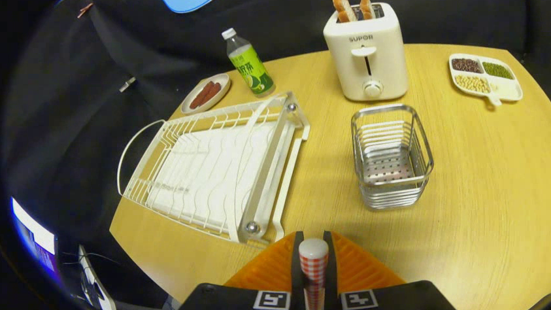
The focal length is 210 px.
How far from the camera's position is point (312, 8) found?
0.489 m

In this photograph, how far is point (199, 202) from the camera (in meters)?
0.376

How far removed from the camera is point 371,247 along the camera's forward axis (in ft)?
0.678

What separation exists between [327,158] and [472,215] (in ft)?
0.745

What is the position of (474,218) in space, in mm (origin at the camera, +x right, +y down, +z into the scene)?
(224, 89, 156)

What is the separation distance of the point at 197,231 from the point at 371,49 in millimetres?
440

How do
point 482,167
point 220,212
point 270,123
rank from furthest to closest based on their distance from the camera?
1. point 270,123
2. point 220,212
3. point 482,167

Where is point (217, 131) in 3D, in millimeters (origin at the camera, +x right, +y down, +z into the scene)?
(-136, -61, 488)

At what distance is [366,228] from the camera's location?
22.5 centimetres

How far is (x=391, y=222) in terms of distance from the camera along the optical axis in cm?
21.3

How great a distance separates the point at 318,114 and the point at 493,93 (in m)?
0.344

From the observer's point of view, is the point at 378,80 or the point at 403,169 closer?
the point at 403,169

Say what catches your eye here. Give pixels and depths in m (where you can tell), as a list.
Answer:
- white dish rack (216,168): 0.410 m
- lit screen (33,233)
- spoon (314,263)
- green drink bottle (248,65): 0.430 m
- white toaster (367,53): 0.240 m
- orange ribbed plate (359,269)

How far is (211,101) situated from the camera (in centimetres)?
58.7

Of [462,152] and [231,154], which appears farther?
[231,154]

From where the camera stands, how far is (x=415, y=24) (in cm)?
42.0

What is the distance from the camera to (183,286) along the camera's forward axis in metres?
0.283

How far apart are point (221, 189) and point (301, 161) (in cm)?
15.3
